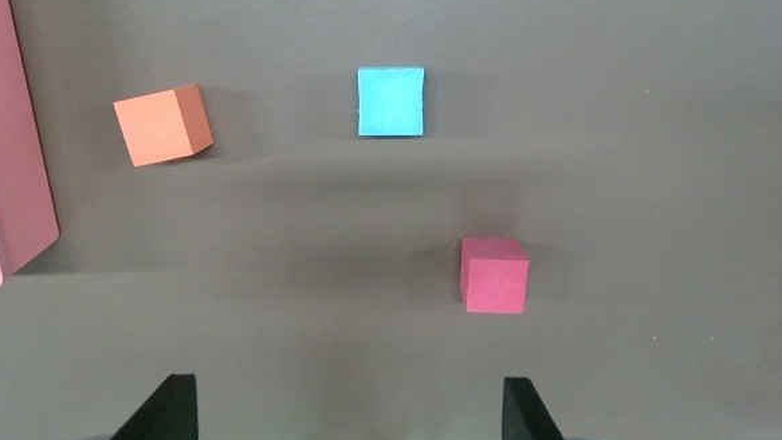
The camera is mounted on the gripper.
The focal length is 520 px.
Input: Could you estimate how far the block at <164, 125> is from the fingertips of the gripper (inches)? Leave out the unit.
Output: 15.1
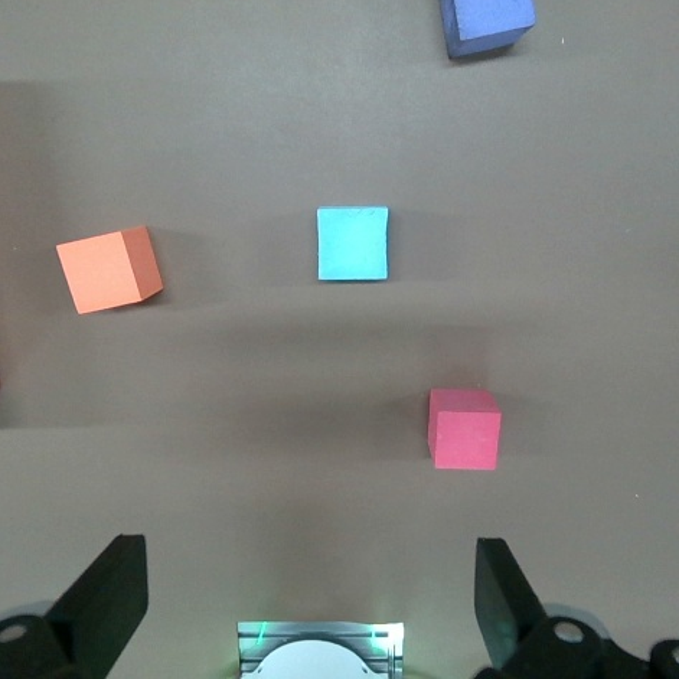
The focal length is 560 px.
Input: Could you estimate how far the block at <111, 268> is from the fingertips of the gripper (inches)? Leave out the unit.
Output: 15.2
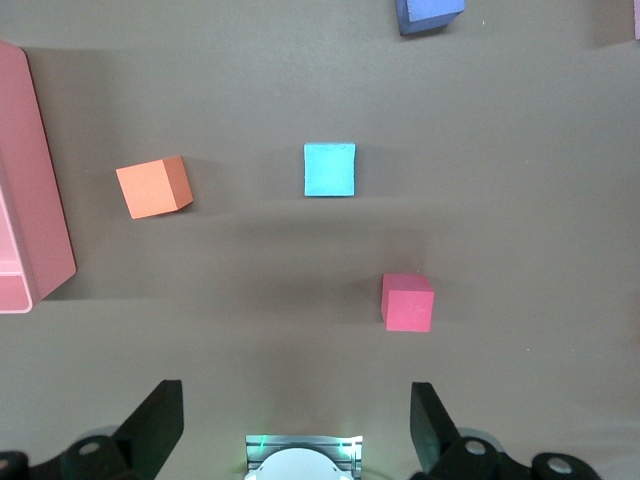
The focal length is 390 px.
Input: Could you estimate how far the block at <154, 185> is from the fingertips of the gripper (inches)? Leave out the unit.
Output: 14.8
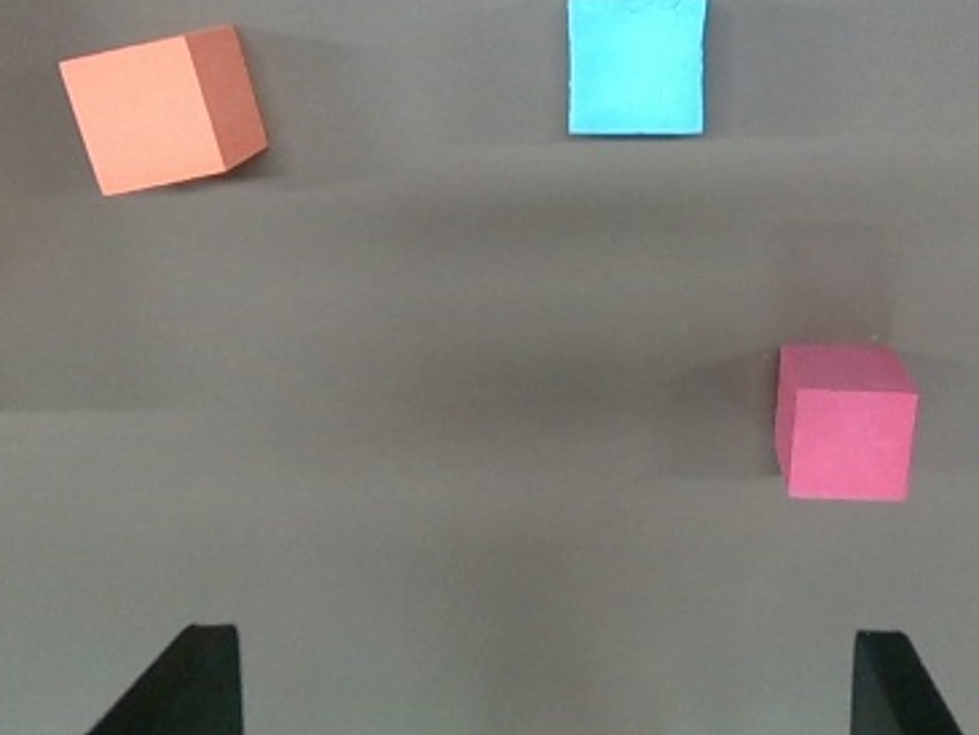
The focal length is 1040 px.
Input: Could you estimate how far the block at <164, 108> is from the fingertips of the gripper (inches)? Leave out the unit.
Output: 14.6
